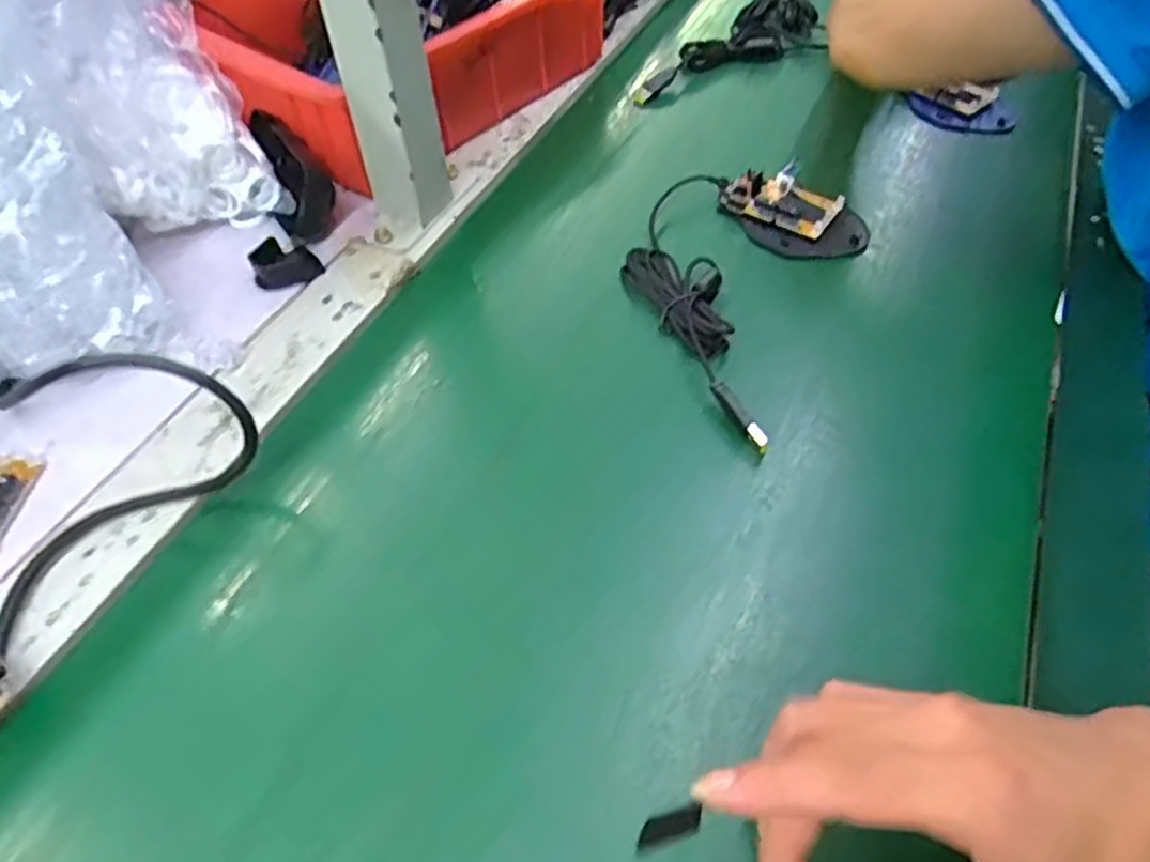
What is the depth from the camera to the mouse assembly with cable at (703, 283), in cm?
49.2
